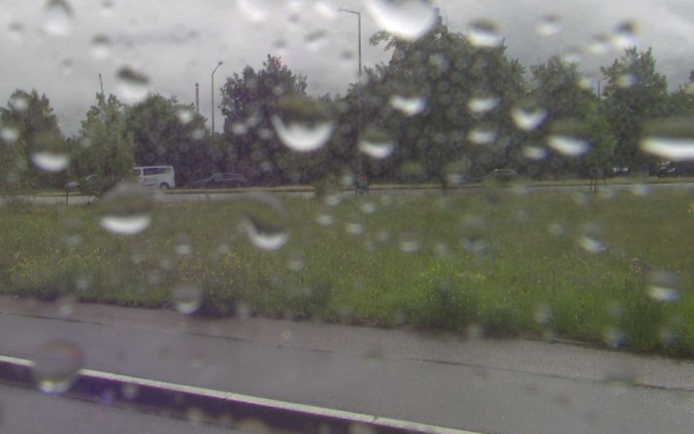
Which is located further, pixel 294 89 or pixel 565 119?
pixel 565 119

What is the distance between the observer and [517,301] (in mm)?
7962

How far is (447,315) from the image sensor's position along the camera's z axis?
719 cm

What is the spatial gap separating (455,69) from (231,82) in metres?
28.5

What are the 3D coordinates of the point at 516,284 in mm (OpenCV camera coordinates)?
(1747, 688, 8953)

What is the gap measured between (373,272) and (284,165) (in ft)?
211

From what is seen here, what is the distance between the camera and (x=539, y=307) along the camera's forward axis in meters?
7.45

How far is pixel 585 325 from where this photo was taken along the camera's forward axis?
7.02m

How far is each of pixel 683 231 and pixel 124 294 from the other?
15375 millimetres

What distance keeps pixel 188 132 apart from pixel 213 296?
64952mm

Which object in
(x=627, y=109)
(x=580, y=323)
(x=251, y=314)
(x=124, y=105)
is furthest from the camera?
(x=627, y=109)

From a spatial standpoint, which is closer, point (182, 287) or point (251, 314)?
point (251, 314)

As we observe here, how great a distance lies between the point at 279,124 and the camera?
219 ft

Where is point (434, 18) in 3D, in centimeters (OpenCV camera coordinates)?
(470, -1061, 4498)

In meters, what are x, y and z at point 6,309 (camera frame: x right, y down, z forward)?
(-3.63, 0.97, 7.95)

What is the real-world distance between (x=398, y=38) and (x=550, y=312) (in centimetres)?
3945

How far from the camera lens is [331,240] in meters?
16.0

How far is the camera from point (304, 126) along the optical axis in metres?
68.5

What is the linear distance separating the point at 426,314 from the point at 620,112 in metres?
83.6

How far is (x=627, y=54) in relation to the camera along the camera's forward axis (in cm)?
8483

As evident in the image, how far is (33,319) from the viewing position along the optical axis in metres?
8.52

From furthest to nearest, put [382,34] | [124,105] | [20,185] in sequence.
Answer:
[124,105] → [382,34] → [20,185]

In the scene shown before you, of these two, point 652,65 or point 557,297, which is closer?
point 557,297
